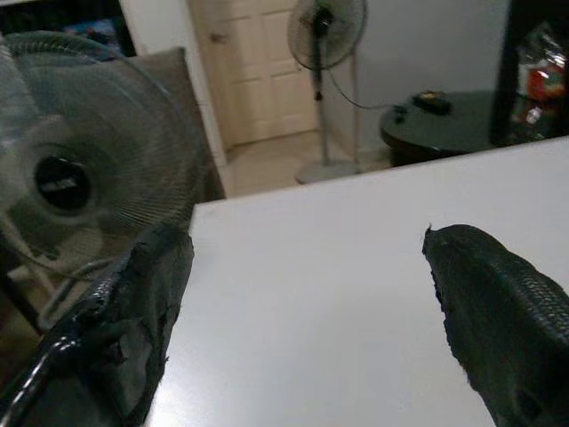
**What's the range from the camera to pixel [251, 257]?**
39.9 centimetres

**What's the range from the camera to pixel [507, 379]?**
6.7 centimetres

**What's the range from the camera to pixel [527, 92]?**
124.4 centimetres

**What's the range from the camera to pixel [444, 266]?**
8.9 centimetres

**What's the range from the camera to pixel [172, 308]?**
8.4 centimetres

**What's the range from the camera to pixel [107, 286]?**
6.6 centimetres

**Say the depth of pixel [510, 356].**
6.6 centimetres

